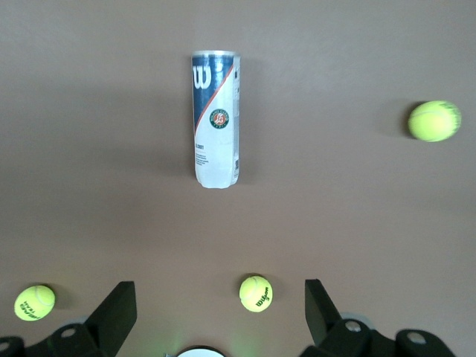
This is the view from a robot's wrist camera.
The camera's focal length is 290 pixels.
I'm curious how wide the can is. Approximately 7.0 cm
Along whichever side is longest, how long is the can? Approximately 20.7 cm
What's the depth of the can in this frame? Approximately 43.5 cm
